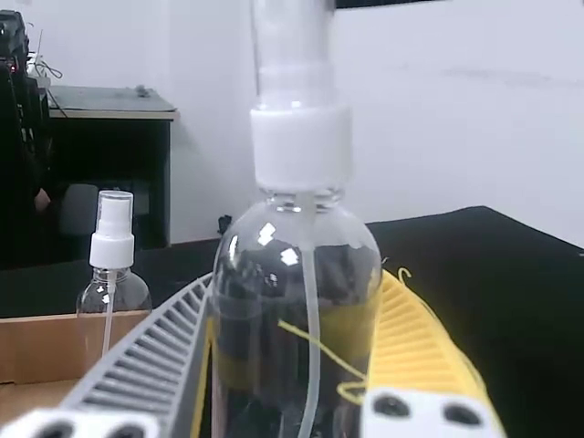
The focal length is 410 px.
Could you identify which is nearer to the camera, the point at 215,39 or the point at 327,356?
the point at 327,356

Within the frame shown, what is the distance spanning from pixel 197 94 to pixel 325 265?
1668 millimetres

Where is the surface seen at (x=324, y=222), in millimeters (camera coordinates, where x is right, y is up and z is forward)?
(11, -2, 100)

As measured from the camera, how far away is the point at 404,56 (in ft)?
2.753

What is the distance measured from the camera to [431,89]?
78.9 cm

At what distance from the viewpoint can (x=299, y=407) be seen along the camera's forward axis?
0.335 feet

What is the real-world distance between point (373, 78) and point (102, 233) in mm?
827

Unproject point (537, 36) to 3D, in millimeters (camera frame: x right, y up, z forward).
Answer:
(374, 257, 603)

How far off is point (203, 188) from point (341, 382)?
171.7cm

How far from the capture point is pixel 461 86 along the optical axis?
728 millimetres

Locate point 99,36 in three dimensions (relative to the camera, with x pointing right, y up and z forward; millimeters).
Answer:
(-681, 663, 1563)

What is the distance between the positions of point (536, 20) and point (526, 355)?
1.610ft

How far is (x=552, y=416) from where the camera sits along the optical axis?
1.015 ft

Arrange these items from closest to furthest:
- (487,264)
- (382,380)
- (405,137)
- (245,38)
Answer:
(382,380) → (487,264) → (405,137) → (245,38)

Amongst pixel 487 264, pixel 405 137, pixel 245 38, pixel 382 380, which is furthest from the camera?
pixel 245 38

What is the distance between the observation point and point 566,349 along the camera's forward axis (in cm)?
38.4

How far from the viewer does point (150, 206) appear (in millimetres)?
1670

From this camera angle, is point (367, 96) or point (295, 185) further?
point (367, 96)

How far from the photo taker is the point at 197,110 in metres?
1.674

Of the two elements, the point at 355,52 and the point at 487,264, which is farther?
the point at 355,52

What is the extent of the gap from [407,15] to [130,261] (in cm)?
79.6

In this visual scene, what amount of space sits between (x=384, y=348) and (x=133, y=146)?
5.320 ft

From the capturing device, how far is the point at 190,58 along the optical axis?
5.294 ft
